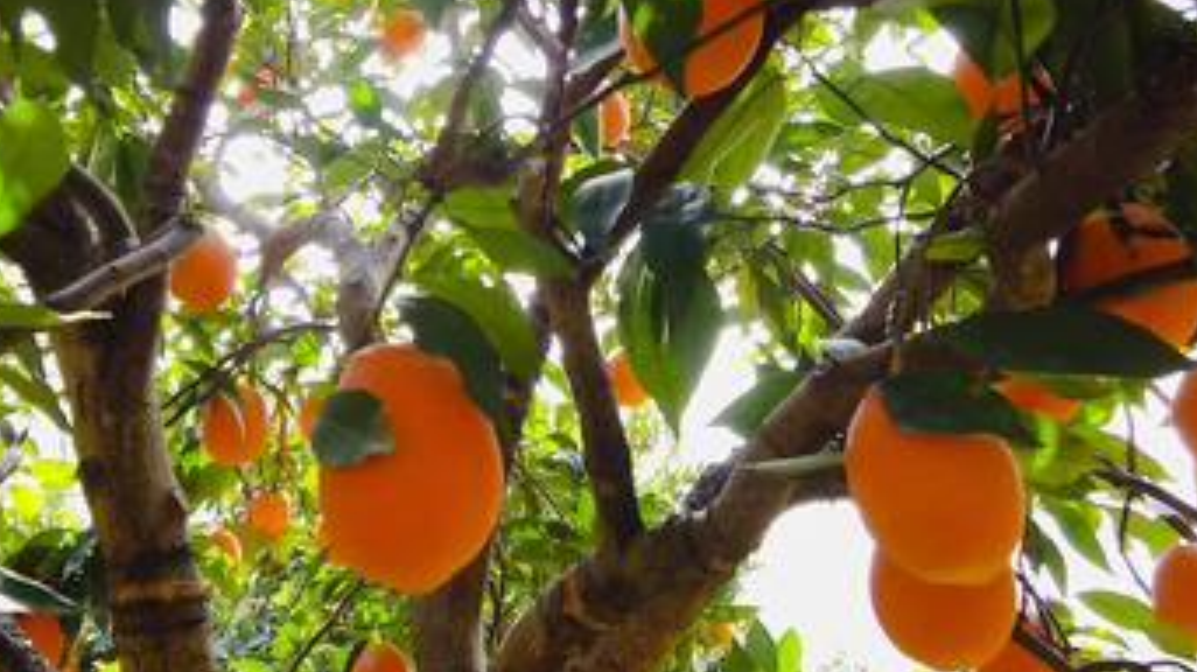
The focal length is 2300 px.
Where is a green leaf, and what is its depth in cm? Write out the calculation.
Location: (1062, 341)
Edges: (936, 330), (1188, 358)
Span in the image = √((1188 − 936)² + (358 − 330)²) = 254 px
Real span ≈ 8.5 cm
Distance from the camera = focal length × real span / span in the image = 2300 × 8.5 / 254 = 77.0 cm
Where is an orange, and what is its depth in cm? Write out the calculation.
Location: (414, 477)
Edges: (404, 593), (421, 351)
Span in the image = √((421 − 404)² + (593 − 351)²) = 243 px
Real span ≈ 9.4 cm
Distance from the camera = focal length × real span / span in the image = 2300 × 9.4 / 243 = 89.0 cm
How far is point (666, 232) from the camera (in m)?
0.965
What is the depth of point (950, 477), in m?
0.839
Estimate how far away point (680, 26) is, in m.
0.784
